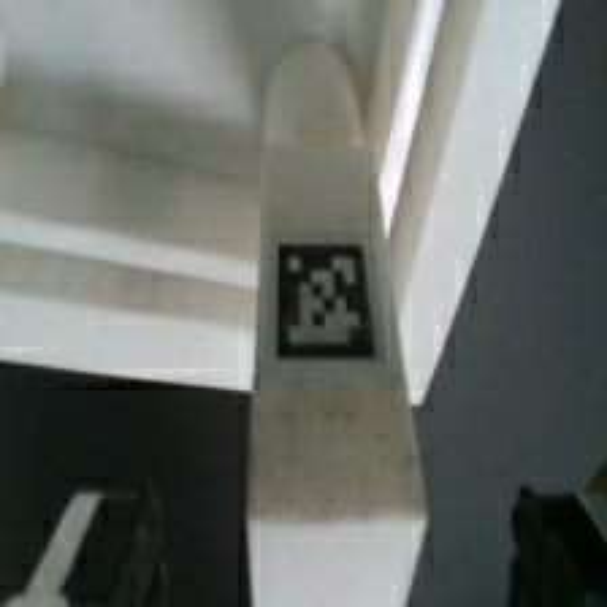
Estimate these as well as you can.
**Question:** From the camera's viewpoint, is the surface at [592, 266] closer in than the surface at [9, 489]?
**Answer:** yes

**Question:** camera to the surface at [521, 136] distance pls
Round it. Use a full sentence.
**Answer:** The range from the camera to the surface at [521, 136] is 0.16 metres.

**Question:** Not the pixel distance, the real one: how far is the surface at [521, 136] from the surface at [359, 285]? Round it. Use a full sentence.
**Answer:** Between the surface at [521, 136] and the surface at [359, 285], the distance is 0.10 metres.

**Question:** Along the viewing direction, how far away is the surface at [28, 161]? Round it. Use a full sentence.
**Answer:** From the lens, the surface at [28, 161] is about 0.14 metres away.

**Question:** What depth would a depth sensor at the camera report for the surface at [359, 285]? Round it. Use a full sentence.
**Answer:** Measured from the camera, the surface at [359, 285] is 0.10 metres away.

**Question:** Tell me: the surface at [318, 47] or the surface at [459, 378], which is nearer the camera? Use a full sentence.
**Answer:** The surface at [318, 47] and the surface at [459, 378] differ in depth, and the closer of them is the surface at [318, 47].

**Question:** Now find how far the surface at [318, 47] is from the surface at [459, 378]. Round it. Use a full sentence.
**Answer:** The vector from the surface at [459, 378] to the surface at [318, 47] has a length of 0.13 metres.

